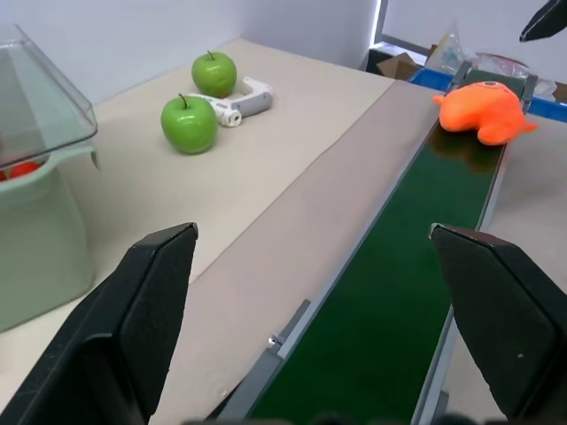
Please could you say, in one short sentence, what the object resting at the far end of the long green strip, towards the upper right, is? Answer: It is a bright orange, rounded object that looks like a soft toy animal.
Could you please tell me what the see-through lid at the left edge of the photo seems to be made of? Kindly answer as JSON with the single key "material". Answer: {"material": "plastic"}
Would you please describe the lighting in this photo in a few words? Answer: Bright, fairly even indoor lighting
Identify the one closer to the camera: the spot located at <483, 110> or the surface at <445, 368>. Answer: surface at <445, 368>
Which is further off, the surface at <348, 380> or the surface at <150, 386>? Answer: surface at <348, 380>
